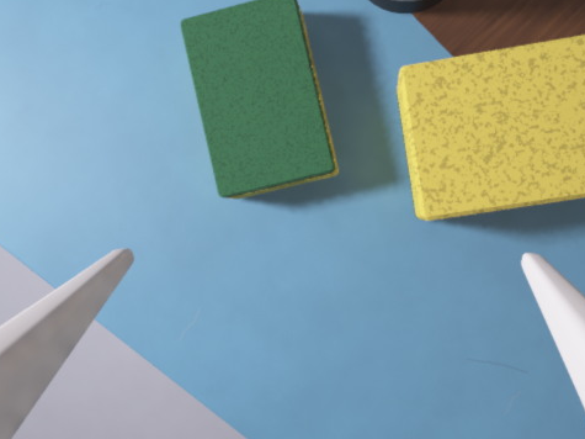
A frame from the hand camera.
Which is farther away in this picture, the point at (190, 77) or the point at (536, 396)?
the point at (190, 77)
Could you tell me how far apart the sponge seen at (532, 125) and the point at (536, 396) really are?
roughly 14.7 centimeters
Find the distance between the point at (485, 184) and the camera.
roughly 19.5 centimeters
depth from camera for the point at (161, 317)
roughly 27.1 centimeters
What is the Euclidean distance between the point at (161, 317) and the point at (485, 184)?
roughly 19.4 centimeters
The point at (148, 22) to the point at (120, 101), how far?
roughly 4.9 centimeters
